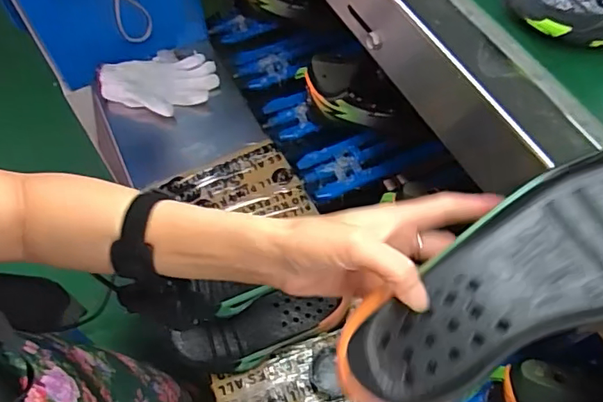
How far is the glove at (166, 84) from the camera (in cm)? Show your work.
Endpoints: (100, 94), (216, 68)
Physical span ~ 21.1 cm
Span in pixels = sqrt((216 - 100)**2 + (94 - 68)**2) = 119 px
Focal length ~ 510 px
Distance = focal length * physical span / span in pixels = 510 * 21.1 / 119 = 90.4 cm
